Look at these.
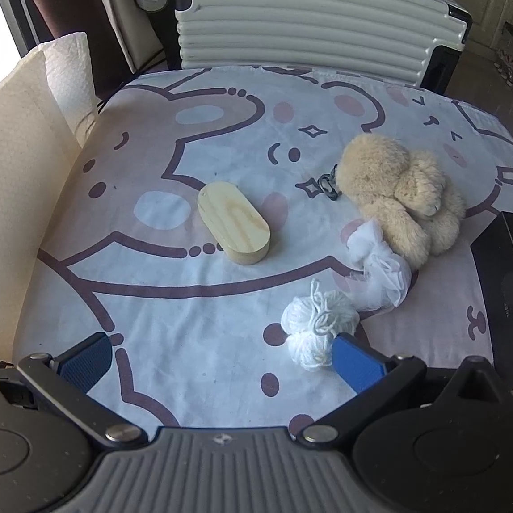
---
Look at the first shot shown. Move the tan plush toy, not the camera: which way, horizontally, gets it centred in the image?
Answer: left
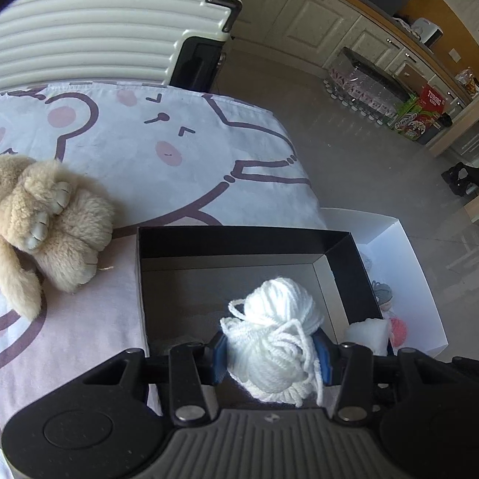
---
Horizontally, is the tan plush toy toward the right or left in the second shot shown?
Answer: left
